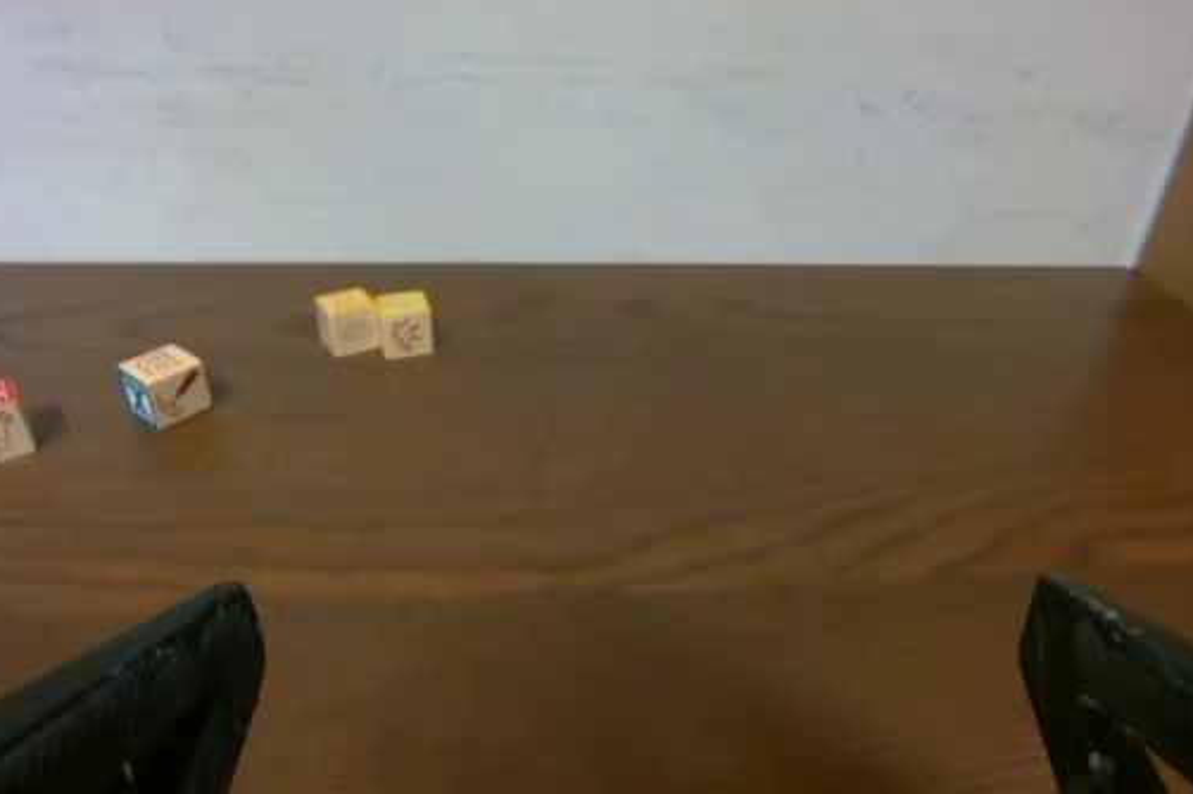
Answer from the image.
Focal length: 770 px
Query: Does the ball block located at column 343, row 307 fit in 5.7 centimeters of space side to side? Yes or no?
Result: yes
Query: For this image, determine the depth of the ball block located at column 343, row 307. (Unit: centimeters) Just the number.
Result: 46.0
